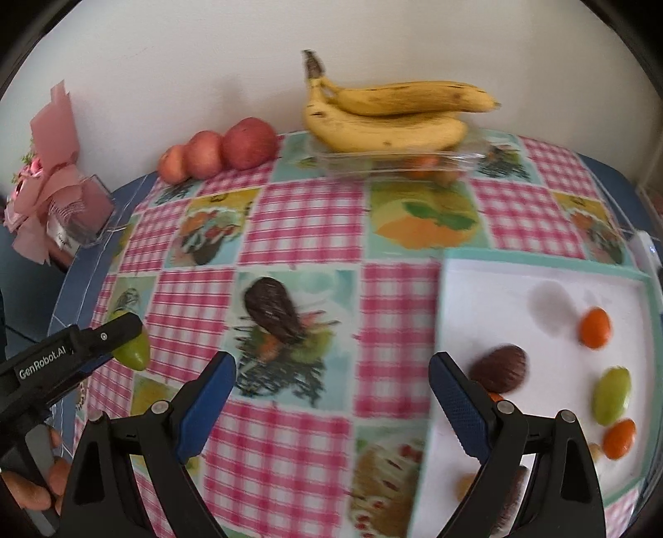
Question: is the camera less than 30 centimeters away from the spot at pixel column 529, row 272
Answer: Yep

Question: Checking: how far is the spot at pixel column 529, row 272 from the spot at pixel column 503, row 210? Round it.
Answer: Around 0.08 meters

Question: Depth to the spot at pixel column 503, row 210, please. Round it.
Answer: Around 0.21 meters

